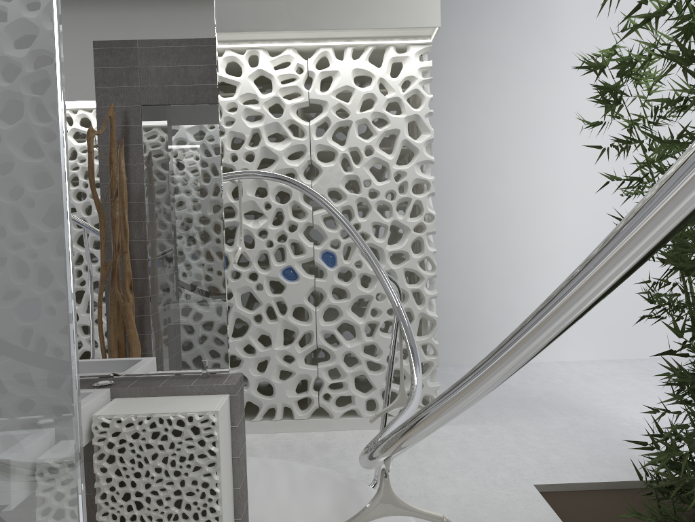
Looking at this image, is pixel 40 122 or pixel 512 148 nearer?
pixel 40 122

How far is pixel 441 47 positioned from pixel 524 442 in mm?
4632

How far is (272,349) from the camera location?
4.91 m

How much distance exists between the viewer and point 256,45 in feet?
15.6

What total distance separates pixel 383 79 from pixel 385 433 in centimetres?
325

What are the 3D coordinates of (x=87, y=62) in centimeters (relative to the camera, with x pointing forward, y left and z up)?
(258, 112, 85)

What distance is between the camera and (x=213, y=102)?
260 cm

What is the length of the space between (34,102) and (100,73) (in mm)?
1887

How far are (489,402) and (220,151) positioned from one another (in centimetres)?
400

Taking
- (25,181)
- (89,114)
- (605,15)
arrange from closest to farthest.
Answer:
(25,181)
(89,114)
(605,15)

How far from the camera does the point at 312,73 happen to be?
4838 mm

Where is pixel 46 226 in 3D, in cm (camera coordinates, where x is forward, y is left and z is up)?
(92, 46, 5)

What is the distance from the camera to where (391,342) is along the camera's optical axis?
378cm

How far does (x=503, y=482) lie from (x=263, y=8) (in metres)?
3.67

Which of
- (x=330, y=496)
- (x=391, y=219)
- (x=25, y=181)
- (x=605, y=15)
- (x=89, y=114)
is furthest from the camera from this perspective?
(x=605, y=15)

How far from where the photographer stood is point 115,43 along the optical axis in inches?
102

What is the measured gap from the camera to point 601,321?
7.26 meters

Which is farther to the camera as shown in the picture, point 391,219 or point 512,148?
point 512,148

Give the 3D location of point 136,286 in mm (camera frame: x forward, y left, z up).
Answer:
(2629, 924, -111)

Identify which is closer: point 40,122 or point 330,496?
point 40,122

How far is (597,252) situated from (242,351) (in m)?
4.35

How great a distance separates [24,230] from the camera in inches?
33.6

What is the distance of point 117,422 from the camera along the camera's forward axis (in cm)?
229
